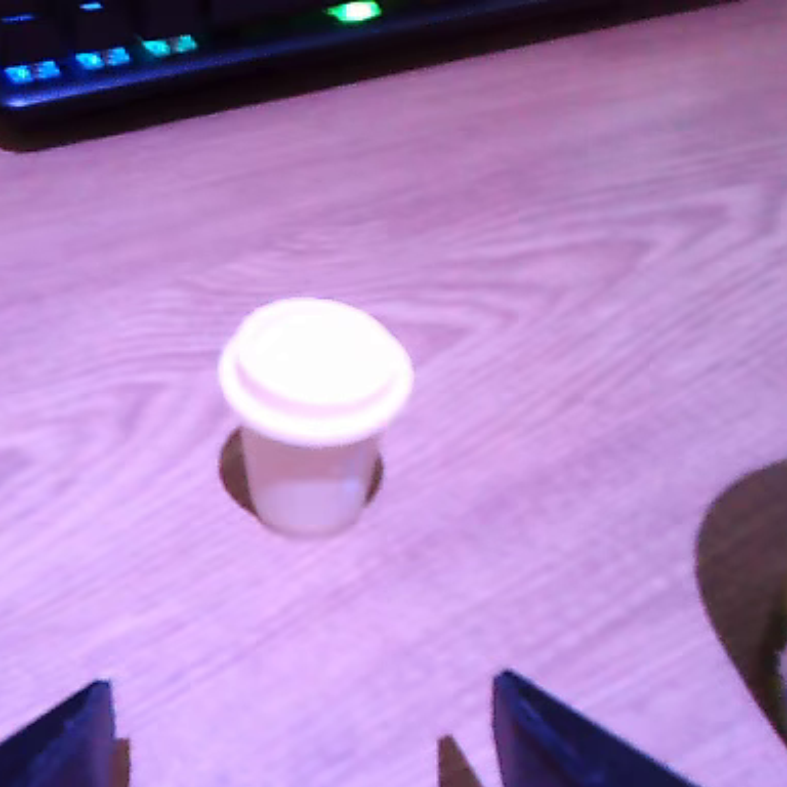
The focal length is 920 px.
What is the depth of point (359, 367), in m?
0.171
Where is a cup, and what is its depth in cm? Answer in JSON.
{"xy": [318, 378], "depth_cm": 16.9}
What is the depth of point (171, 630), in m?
0.183
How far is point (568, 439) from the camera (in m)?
0.220
